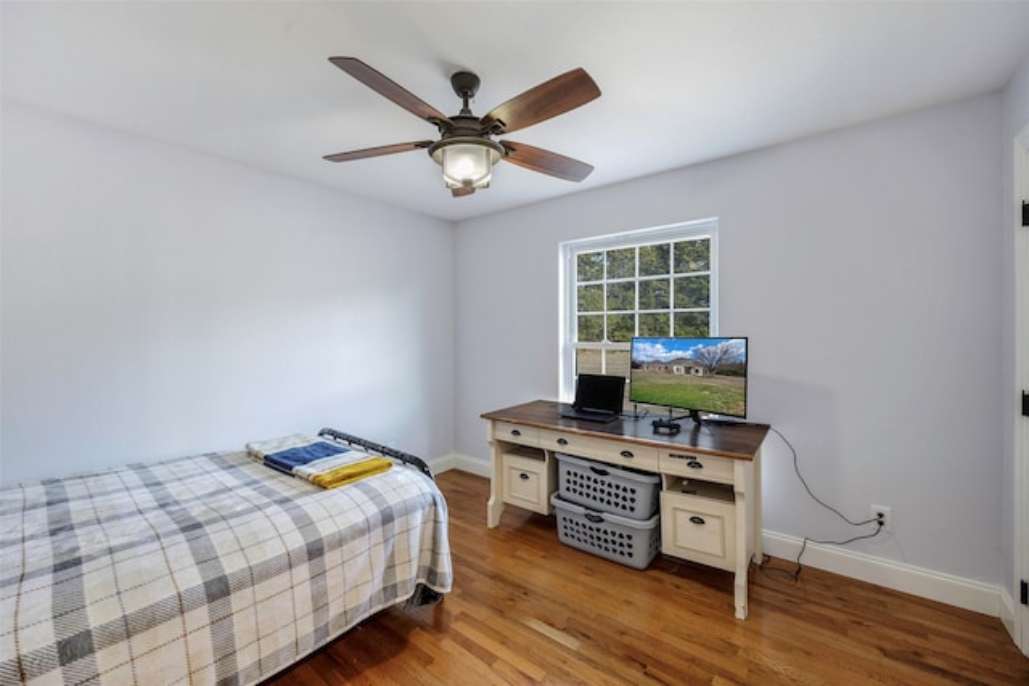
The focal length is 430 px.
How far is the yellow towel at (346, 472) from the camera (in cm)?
197.9
